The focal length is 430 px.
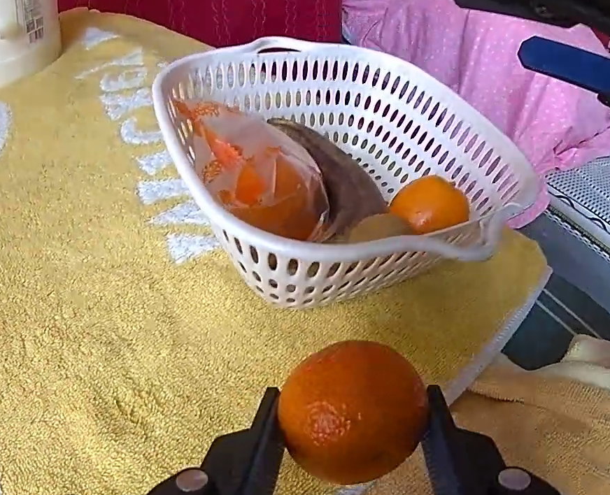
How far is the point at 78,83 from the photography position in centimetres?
33.3

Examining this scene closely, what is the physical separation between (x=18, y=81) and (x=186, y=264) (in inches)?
12.31

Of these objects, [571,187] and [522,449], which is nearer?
[522,449]

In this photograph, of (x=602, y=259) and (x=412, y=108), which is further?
(x=602, y=259)

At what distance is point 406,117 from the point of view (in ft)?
0.864

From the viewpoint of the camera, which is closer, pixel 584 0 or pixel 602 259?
pixel 584 0

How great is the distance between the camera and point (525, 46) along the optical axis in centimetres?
17.3

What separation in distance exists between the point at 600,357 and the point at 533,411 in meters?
0.045

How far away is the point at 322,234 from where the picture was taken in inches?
7.90

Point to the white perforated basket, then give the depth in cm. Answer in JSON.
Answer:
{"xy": [287, 289], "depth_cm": 16.6}

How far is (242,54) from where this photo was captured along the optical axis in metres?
0.232

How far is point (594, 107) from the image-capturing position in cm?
98.4

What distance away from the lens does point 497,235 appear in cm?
14.7

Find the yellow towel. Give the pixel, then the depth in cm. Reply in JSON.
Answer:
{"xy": [29, 261], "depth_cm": 19.9}

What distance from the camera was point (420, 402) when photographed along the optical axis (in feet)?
0.339

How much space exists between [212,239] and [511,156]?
163 mm

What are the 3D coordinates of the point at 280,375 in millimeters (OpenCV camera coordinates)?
(-11, 53, 174)

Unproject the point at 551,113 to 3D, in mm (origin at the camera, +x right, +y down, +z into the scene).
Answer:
(572, -334, 869)

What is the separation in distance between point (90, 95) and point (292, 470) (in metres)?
0.328
